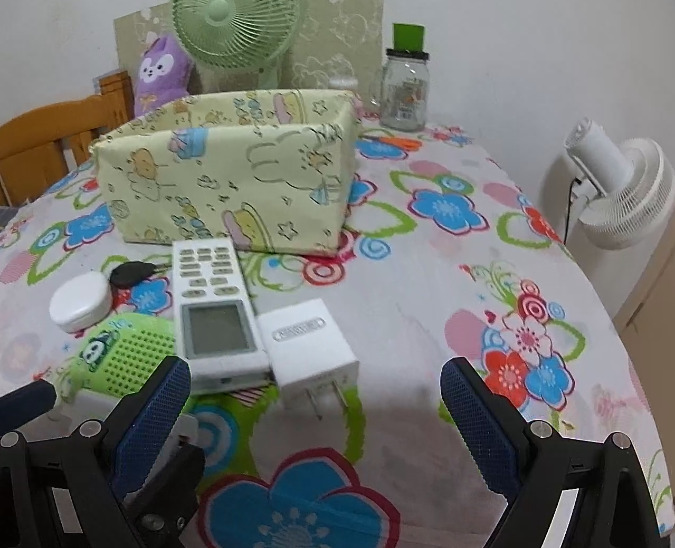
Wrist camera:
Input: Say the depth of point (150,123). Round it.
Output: ~25cm
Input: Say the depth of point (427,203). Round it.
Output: ~31cm
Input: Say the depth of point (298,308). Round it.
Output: ~17cm
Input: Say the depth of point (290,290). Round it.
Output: ~22cm
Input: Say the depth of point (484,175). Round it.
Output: ~38cm
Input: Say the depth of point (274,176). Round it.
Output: ~20cm
